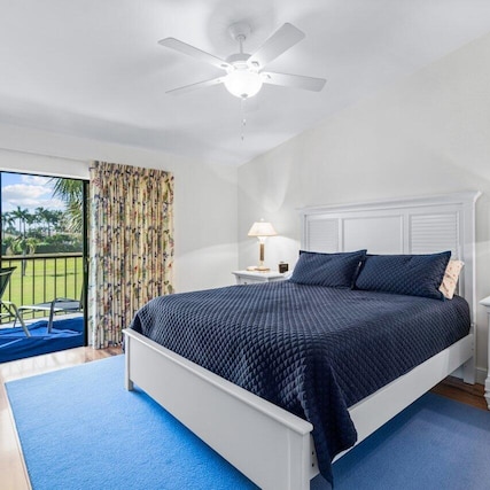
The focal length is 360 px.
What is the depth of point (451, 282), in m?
2.887
